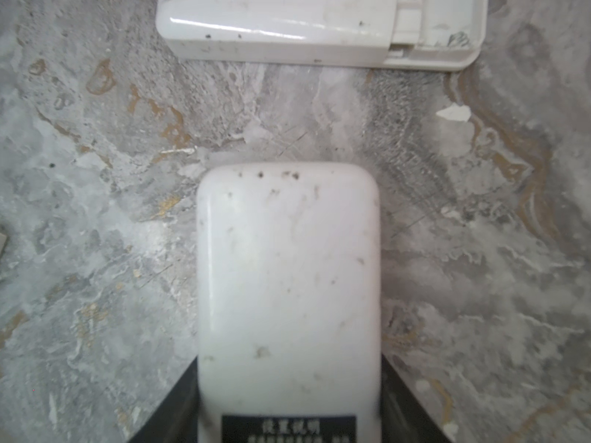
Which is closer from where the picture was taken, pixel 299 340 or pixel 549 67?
pixel 299 340

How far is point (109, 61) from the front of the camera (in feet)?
0.364

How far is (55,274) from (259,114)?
113mm

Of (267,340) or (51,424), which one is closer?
(267,340)

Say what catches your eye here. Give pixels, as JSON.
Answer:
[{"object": "remote control", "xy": [287, 287]}]

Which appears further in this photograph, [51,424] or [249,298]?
[51,424]

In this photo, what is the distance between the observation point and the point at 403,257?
0.101m

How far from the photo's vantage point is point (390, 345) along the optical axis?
100 mm

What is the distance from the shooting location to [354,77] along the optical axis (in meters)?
0.105

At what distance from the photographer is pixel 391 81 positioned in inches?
4.10

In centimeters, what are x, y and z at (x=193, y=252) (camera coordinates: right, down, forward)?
(-4.4, 1.2, 10.5)

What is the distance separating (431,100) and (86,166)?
153 mm

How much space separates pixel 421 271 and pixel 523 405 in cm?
5.8

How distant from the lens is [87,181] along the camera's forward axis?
109 millimetres

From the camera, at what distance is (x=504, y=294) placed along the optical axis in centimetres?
9.9

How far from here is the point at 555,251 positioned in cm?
9.8

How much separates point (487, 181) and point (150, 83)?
0.149 metres

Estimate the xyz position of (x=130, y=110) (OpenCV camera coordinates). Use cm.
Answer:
(-7.5, -4.8, 10.9)
